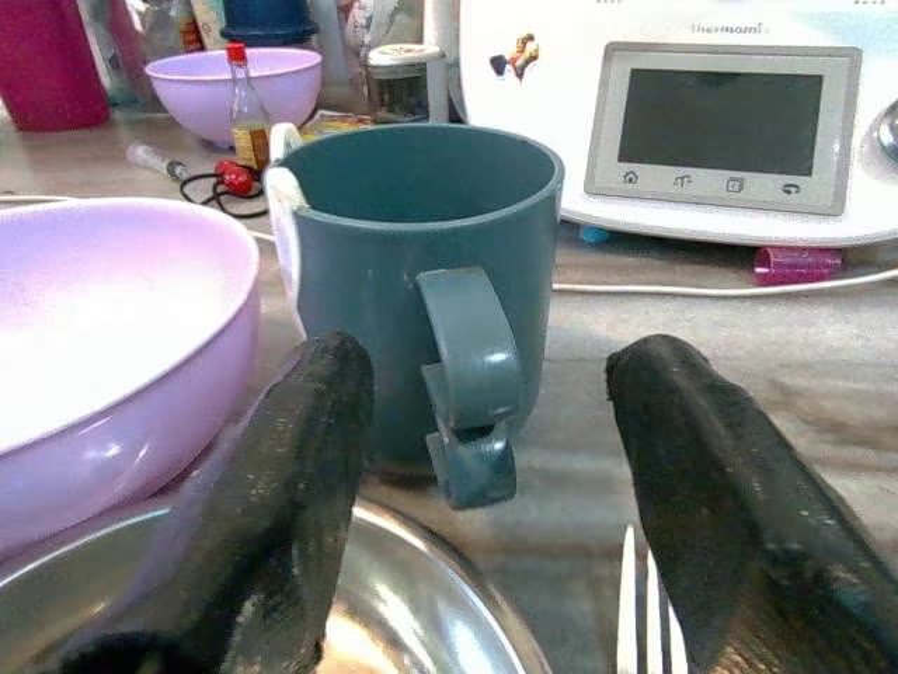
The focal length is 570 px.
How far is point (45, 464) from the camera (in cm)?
11.8
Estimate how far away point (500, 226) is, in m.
0.12
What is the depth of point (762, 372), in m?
0.21
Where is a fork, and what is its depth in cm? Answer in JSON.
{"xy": [627, 642], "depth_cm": 12.8}
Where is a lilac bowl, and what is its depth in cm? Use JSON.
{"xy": [129, 298], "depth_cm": 20.9}
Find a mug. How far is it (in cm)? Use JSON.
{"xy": [416, 230], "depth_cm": 11.9}
